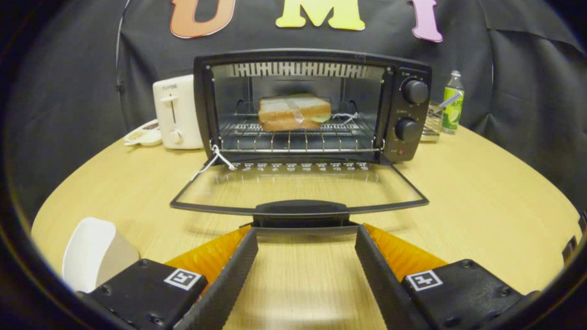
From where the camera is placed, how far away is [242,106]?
1.393 ft

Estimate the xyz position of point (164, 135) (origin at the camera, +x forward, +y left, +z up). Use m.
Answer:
(0.354, 0.263, 0.064)

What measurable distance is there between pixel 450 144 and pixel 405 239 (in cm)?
38.3

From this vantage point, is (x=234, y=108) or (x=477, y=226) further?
(x=234, y=108)

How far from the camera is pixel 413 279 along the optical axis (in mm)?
64

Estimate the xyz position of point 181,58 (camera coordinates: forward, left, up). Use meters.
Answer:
(0.598, 0.440, 0.451)

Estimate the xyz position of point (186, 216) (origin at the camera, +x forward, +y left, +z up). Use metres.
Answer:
(0.213, 0.126, -0.070)

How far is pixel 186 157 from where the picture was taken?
36.5cm

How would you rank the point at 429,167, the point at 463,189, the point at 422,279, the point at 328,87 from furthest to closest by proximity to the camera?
the point at 328,87
the point at 429,167
the point at 463,189
the point at 422,279

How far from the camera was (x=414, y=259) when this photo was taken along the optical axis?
0.089 m

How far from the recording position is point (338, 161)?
306mm

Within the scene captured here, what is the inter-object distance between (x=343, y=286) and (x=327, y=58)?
10.89 inches

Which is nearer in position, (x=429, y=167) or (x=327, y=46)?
(x=429, y=167)

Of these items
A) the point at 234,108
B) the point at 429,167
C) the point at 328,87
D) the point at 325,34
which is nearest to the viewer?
the point at 429,167

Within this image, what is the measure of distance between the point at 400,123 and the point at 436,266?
24.1cm

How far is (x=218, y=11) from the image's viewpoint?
52.8 cm

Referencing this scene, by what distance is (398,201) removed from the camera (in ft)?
0.739

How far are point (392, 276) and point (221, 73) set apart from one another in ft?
1.016

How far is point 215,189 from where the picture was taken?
0.267m

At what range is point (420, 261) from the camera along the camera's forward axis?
85 mm

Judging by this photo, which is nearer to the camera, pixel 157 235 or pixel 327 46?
pixel 157 235

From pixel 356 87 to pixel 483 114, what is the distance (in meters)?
0.907

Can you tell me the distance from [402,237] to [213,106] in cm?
29.4
